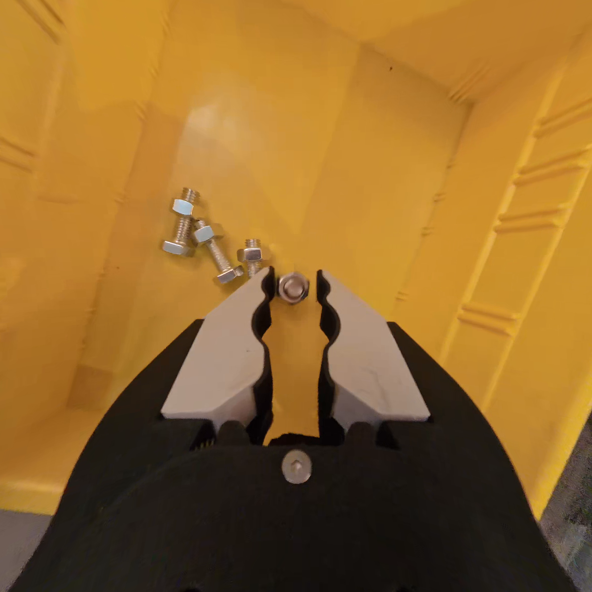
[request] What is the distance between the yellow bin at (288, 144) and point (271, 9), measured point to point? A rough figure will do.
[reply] 7 cm
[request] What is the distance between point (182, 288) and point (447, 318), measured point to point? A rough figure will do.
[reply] 15 cm
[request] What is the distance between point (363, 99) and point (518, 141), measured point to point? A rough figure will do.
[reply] 9 cm
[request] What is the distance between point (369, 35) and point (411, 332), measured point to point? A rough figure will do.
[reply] 17 cm
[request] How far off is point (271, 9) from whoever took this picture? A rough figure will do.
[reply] 14 cm
